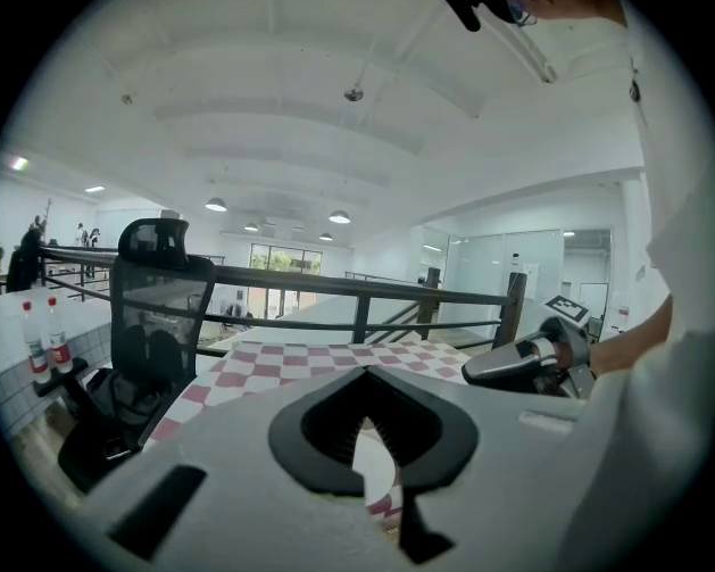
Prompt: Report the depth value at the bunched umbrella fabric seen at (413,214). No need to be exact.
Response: I don't see any bunched umbrella fabric in this image.

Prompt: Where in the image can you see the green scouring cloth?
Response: This image doesn't seem to have a green scouring cloth in it.

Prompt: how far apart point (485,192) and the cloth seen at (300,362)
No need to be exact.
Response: 2.6 m

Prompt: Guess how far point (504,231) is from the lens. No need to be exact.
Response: 3.1 m.

